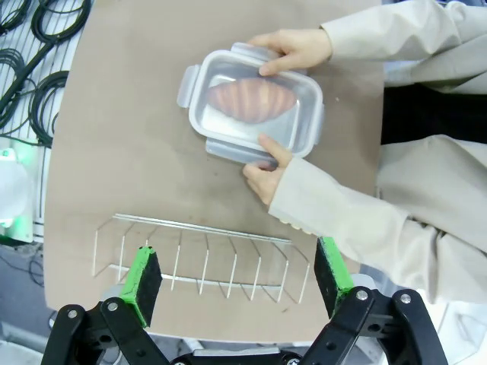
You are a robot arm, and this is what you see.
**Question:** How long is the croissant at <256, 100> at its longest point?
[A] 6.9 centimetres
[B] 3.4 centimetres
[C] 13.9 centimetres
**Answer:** [C] 13.9 centimetres

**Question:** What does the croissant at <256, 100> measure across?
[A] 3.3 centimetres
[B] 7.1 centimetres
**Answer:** [B] 7.1 centimetres

